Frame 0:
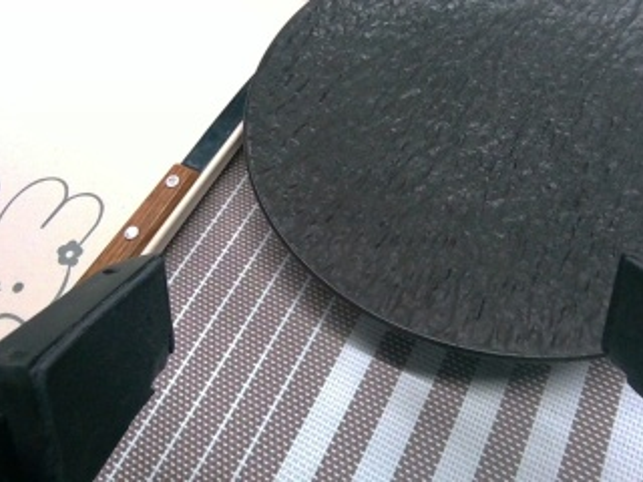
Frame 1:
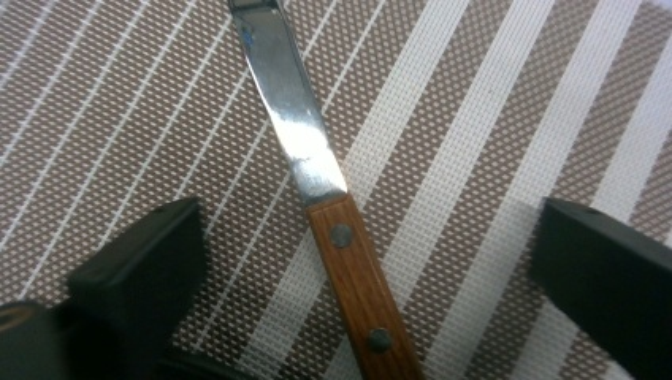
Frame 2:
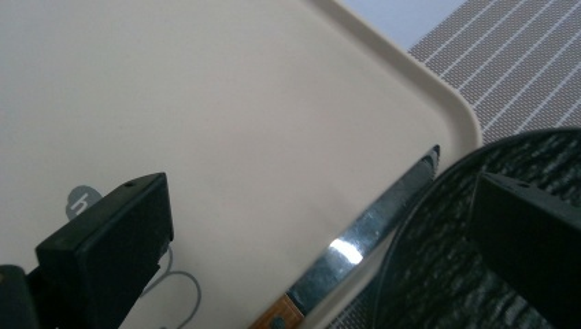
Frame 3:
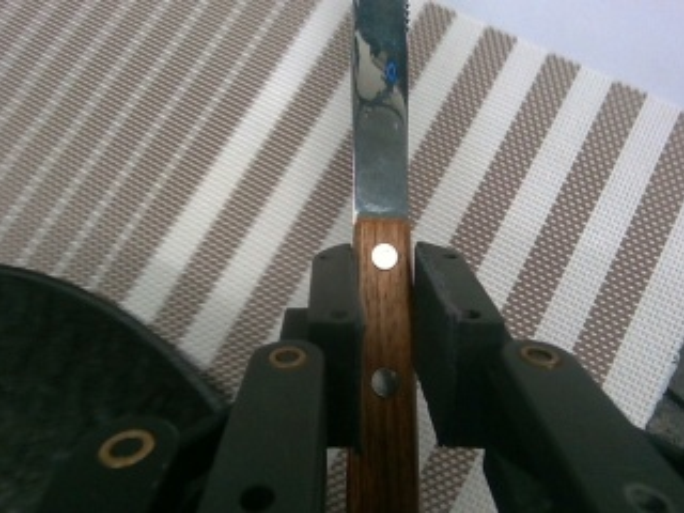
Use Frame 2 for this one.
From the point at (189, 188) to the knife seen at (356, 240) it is 9 cm.
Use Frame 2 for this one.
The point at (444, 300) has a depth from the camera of 12 cm.
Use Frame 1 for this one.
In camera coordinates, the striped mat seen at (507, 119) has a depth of 10 cm.
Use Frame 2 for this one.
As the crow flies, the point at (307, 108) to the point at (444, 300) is 11 cm.
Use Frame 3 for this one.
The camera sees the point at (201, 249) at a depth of 15 cm.
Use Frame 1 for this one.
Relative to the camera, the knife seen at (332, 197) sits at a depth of 9 cm.
